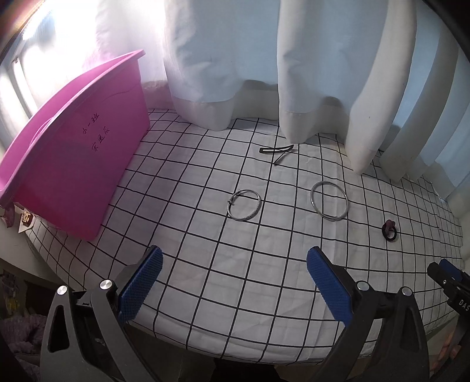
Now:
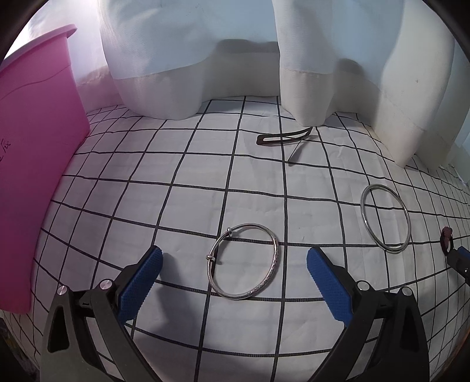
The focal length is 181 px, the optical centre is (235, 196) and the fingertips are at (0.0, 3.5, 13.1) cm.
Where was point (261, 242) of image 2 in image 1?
[253, 198]
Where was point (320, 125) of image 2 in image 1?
[302, 143]
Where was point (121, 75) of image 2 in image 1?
[180, 96]
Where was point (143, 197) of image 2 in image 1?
[196, 173]
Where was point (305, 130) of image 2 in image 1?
[289, 146]
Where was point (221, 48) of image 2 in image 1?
[246, 86]
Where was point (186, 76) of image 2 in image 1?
[222, 106]
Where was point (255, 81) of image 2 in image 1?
[265, 110]
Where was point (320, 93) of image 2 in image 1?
[302, 124]
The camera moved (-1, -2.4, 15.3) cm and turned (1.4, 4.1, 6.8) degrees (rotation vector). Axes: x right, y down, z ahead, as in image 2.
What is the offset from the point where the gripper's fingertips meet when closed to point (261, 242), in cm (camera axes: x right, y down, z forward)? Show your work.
In image 1: (253, 198)
Lens distortion: small
Without the rotation = (253, 198) rotated by (-1.4, -4.1, -6.8) degrees = (240, 201)
Parallax in y = 201 - 242 = -41 px
Pixels from centre = 201 - 196 = 5 px
Depth = (focal length × move down - pixels from centre × move ahead) / parallax = (181 × (-2.4) - 5 × 15.3) / (-41) = (-434.4 - 76.5) / (-41) = -510.9 / (-41) = 12.5 cm
Right of the camera = (x - centre x) × depth / focal length = (261 - 235) × 12.5 / 181 = 1.8 cm
Down from the camera = (y - centre y) × depth / focal length = (242 - 196) × 12.5 / 181 = 3.2 cm
Offset = (right, down, depth) - fingertips = (1.8, 3.2, 12.5) - (0.0, 3.5, 13.1) = (1.8, -0.3, -0.6) cm
Is that point where the fingertips would close? yes
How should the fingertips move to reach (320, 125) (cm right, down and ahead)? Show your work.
In image 1: (302, 143)
Lens distortion: too large to triangulate
Estimated depth ≈ 19.9 cm
Right of the camera ≈ 10.9 cm
Down from the camera ≈ -9.0 cm
Offset = (right, down, depth) - fingertips = (10.9, -9.0, 19.9) - (0.0, 3.5, 13.1) = (10.9, -12.5, 6.8) cm
Is that point where the fingertips would close? no
